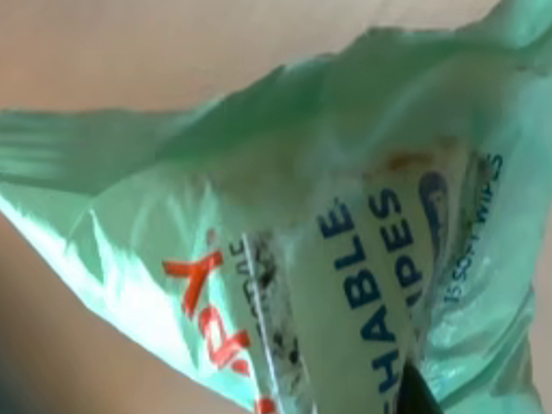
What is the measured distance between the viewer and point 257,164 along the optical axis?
0.084m

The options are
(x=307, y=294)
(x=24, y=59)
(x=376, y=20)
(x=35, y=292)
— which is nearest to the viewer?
(x=307, y=294)

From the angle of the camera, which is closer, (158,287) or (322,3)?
(158,287)

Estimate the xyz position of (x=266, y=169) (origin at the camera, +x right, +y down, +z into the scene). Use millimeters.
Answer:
(-1, -5, 84)

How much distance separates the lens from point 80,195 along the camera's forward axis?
0.091 metres

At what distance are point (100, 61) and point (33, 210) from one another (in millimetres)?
193

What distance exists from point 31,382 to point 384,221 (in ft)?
1.861

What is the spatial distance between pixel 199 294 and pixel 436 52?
0.139ft

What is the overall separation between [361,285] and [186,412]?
36.6 cm

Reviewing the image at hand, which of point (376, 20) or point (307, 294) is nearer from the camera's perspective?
point (307, 294)

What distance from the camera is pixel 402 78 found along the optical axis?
87mm

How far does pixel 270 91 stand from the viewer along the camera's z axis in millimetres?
92

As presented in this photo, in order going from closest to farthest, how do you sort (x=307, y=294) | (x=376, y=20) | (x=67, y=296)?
(x=307, y=294) → (x=376, y=20) → (x=67, y=296)

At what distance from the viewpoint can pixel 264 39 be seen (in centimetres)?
21.2

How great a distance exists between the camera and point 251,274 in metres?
0.079

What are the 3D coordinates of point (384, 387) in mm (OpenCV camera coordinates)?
(12, 19, 76)

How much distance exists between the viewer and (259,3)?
0.671ft

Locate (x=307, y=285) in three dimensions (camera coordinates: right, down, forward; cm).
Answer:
(0.4, 0.8, 7.8)

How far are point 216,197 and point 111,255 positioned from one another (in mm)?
16

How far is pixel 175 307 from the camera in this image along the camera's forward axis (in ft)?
0.281

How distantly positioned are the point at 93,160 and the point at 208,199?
2.0cm

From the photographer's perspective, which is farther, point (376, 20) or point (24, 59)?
point (24, 59)

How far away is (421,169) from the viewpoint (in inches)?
3.23
